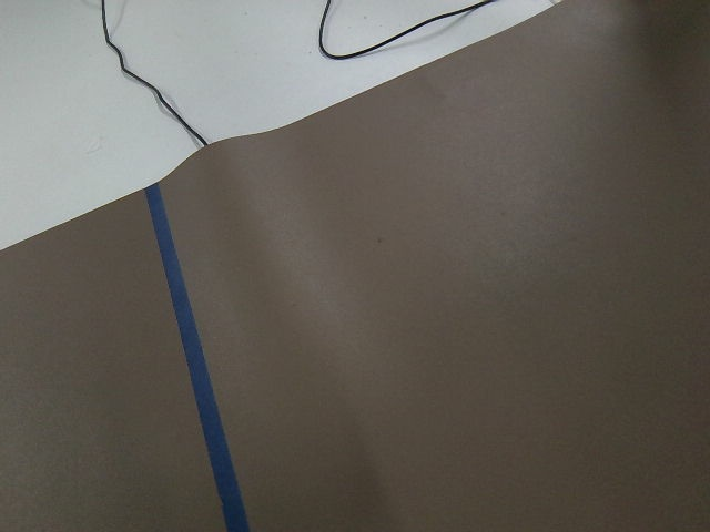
**How distant is point <629, 431> from point <366, 397>?
A) 0.012 m
B) 0.026 m
C) 0.056 m
D) 0.120 m**
D

**Say whether point <366, 397> sits closer to the lens than point <240, 268> does.
A) Yes
B) No**
A

**what is distance of point <418, 303> to the camera
A) 0.277 m
B) 0.519 m**
A

**How far does point <551, 484> lie from the point of view of this shot?
A) 0.396 m
B) 0.224 m
C) 0.072 m
D) 0.127 m**
B

**How much further from the camera does point <202, 58> appear to be than point <401, 435>?
A) 0.211 m
B) 0.338 m**
B

